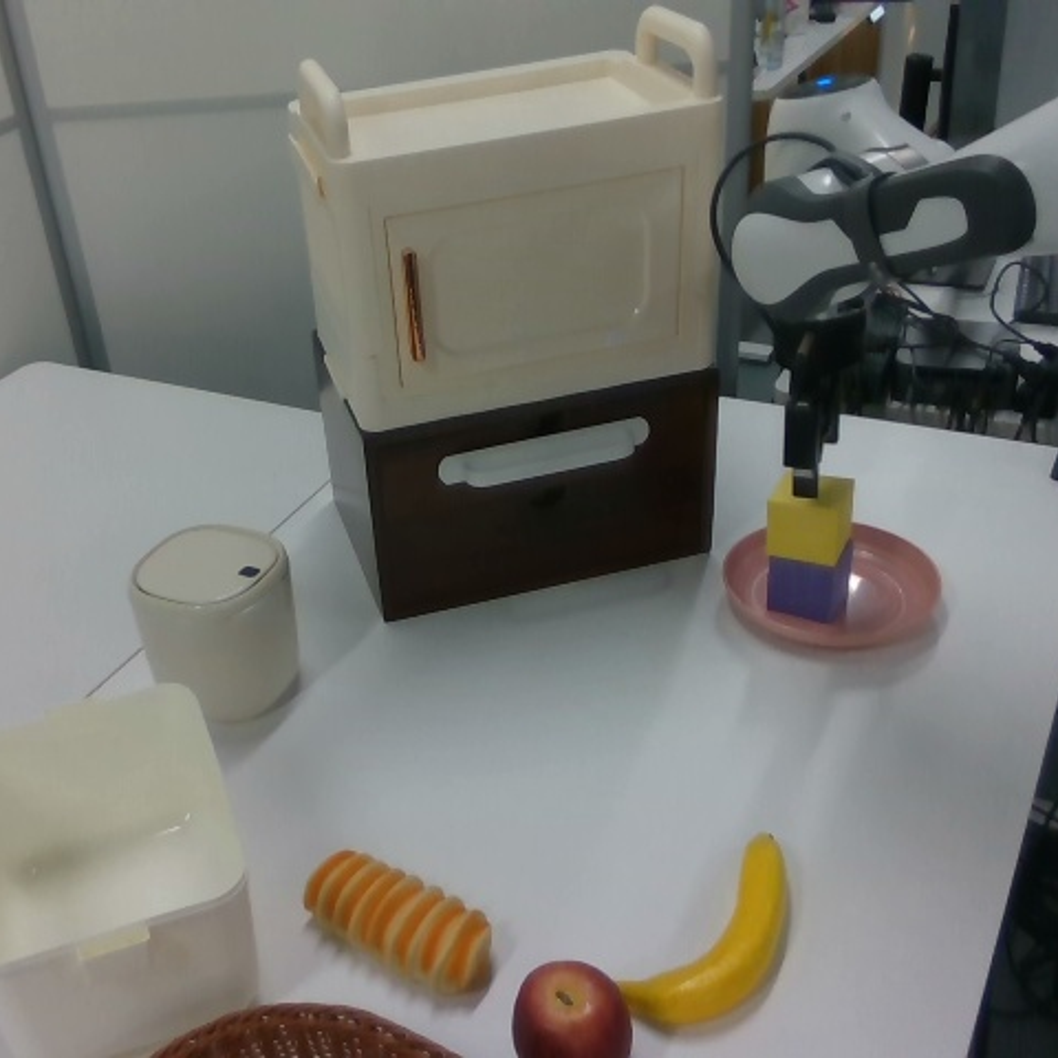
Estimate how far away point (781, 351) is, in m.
1.133
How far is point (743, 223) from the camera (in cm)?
96.1
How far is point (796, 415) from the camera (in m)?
1.115
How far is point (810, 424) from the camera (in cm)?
111.3
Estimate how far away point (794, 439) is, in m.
1.125
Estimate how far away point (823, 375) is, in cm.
112.0
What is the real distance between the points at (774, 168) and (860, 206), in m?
0.188
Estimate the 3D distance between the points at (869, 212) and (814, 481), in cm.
34.9
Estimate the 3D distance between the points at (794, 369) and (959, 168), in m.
0.340
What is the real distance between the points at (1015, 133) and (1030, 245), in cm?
6.6
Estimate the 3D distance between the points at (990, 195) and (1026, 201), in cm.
2.0
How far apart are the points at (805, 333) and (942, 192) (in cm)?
29.9
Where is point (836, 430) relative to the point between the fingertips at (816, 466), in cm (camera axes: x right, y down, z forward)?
2.4, -3.3, 2.0
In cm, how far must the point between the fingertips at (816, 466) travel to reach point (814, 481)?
5.3
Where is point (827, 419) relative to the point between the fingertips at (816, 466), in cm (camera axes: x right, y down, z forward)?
-1.2, -3.6, -7.1
